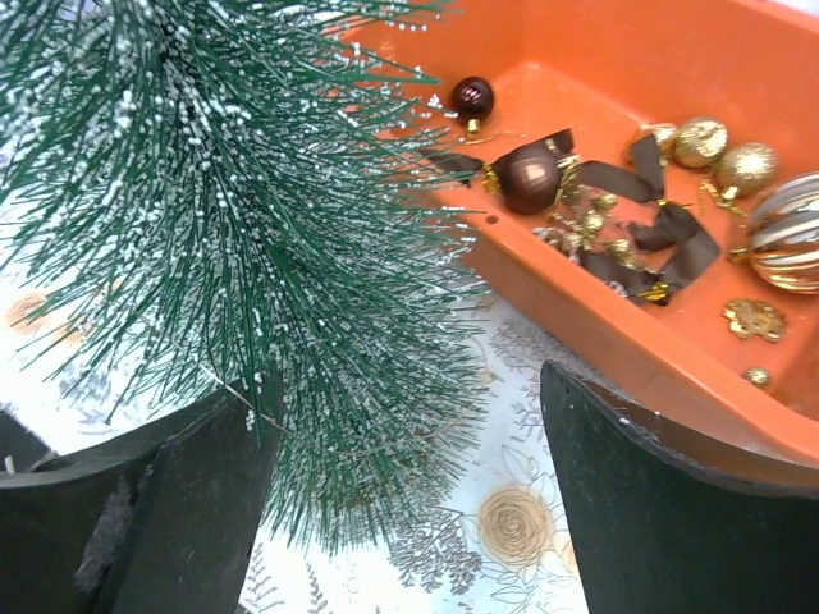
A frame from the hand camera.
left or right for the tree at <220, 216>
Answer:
Left.
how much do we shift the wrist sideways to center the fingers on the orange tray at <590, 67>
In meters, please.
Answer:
0.156m right.
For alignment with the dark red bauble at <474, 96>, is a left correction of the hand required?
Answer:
No.
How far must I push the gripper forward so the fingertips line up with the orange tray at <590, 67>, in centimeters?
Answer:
35.9cm.
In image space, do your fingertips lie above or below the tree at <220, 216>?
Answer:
Below.
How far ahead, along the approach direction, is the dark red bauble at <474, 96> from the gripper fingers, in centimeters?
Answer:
31.2cm.
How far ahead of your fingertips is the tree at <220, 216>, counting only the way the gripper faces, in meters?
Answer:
0.012m.
